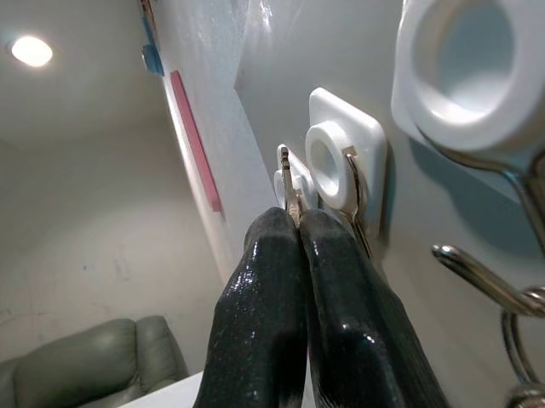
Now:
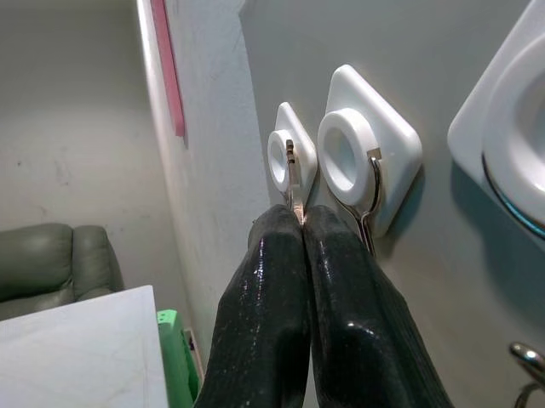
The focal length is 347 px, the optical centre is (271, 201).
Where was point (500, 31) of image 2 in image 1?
[399, 16]
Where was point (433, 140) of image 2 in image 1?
[387, 123]
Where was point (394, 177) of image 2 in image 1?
[370, 168]
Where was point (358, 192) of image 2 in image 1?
[343, 191]
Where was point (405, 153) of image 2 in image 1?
[373, 142]
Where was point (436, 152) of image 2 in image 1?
[392, 132]
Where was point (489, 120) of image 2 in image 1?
[404, 82]
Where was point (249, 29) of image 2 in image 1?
[247, 93]
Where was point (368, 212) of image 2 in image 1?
[356, 210]
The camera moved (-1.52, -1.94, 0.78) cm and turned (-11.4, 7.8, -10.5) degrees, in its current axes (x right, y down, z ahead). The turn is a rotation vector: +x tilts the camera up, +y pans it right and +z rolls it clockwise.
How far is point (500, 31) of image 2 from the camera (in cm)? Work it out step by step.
Same point in image 1: (399, 16)
Lens distortion: small
With the camera's turn undone = (399, 16) rotated by (11.4, -7.8, 10.5) degrees = (400, -46)
Disparity in x = 400 - 500 = -100 px
Pixels from centre = 400 - 271 = 129 px
Depth = (focal length · move right - pixels from centre · move ahead) / disparity = (347 · (-1.52) - 129 · 0.78) / (-100) = (-527.44 - 100.62) / (-100) = -628.06 / (-100) = 6.3 cm
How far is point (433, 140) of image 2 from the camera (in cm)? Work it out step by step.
Same point in image 1: (387, 123)
Lens distortion: small
With the camera's turn undone = (387, 123) rotated by (11.4, -7.8, 10.5) degrees = (361, 70)
Disparity in x = 361 - 433 = -72 px
Pixels from centre = 361 - 271 = 90 px
Depth = (focal length · move right - pixels from centre · move ahead) / disparity = (347 · (-1.52) - 90 · 0.78) / (-72) = (-527.44 - 70.2) / (-72) = -597.64 / (-72) = 8.3 cm
